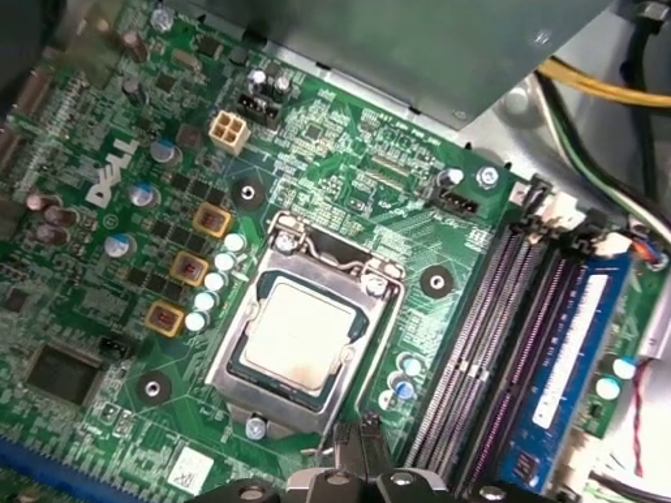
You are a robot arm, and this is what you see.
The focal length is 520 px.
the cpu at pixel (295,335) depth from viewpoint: 17.7 cm.
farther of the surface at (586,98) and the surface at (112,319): The surface at (586,98).
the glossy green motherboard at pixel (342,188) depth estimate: 18.8 cm.
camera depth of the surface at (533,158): 20.4 cm.
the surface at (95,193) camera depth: 17.9 cm.
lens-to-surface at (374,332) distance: 18.2 cm.
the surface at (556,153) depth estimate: 20.4 cm.
